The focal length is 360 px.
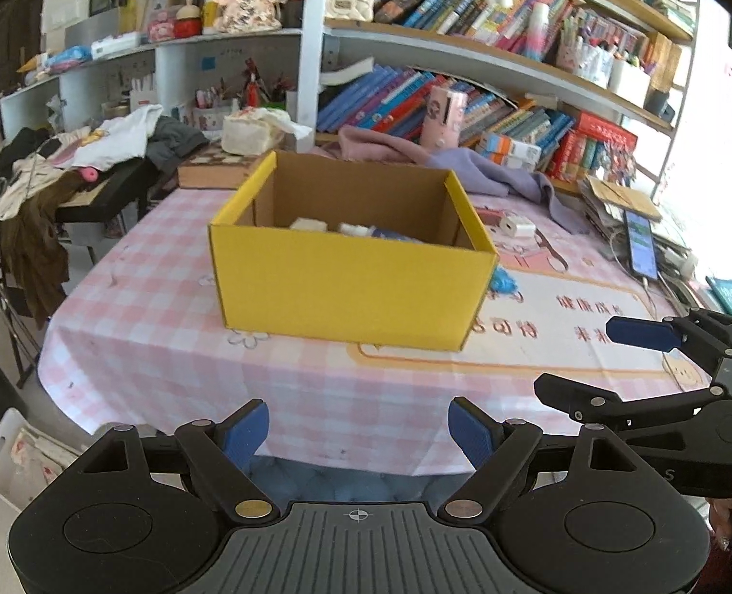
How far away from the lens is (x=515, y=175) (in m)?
0.72

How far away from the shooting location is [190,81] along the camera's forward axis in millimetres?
833

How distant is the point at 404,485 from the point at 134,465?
0.95 meters

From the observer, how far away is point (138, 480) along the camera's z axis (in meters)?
0.06

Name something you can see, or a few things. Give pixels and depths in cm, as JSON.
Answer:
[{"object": "clothes-piled side table", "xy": [69, 177], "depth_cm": 54.8}, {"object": "yellow cardboard box", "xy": [349, 279], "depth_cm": 29.7}]

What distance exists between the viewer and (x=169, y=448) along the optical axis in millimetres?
77

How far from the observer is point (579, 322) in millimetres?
424

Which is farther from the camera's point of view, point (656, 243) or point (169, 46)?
point (169, 46)

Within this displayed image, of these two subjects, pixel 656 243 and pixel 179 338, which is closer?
pixel 179 338

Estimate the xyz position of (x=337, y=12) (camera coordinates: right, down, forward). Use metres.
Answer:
(-0.057, -0.603, 0.576)

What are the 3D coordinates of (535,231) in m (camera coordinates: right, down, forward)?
(0.326, -0.129, 0.629)

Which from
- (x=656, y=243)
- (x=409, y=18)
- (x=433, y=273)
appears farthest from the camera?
(x=409, y=18)

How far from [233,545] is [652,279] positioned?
776mm

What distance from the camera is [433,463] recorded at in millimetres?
407

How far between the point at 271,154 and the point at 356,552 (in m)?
0.45

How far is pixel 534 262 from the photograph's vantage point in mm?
528

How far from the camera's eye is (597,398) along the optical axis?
133mm

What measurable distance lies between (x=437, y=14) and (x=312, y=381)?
81.6 cm
